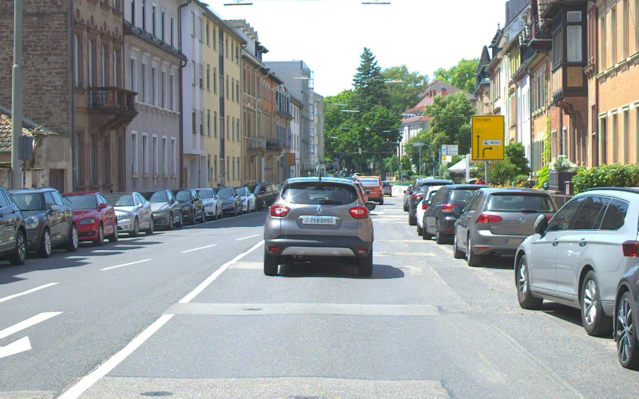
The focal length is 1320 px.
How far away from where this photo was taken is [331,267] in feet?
71.8

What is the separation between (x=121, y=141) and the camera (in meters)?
54.6

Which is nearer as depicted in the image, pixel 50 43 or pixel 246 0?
pixel 50 43

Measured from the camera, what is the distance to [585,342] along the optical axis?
12.2 metres

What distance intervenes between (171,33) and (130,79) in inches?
356

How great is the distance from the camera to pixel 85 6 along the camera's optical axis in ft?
160

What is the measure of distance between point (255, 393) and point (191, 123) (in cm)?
6208

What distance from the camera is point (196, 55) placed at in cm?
7081

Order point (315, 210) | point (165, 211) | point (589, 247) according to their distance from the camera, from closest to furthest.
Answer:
point (589, 247) → point (315, 210) → point (165, 211)

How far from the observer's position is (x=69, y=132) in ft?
153

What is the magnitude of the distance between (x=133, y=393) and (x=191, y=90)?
62.2 m

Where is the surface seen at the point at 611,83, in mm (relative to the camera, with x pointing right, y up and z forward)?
(9711, 3847, 43686)

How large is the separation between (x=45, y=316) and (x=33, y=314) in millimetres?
367

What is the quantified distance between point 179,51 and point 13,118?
69.5 ft

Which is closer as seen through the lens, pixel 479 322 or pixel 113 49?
pixel 479 322

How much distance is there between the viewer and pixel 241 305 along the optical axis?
15.4m

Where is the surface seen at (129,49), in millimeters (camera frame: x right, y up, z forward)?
(-8164, 6398, 56582)

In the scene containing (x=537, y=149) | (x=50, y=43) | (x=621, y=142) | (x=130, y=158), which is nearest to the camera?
(x=621, y=142)

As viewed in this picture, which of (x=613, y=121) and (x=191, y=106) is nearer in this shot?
(x=613, y=121)

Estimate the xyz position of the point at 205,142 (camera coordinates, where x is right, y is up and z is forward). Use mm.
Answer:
(-6208, 3080, 71913)

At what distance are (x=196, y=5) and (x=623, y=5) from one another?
34.5 m

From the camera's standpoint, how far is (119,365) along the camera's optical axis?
10.5m

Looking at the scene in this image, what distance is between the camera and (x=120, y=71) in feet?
179
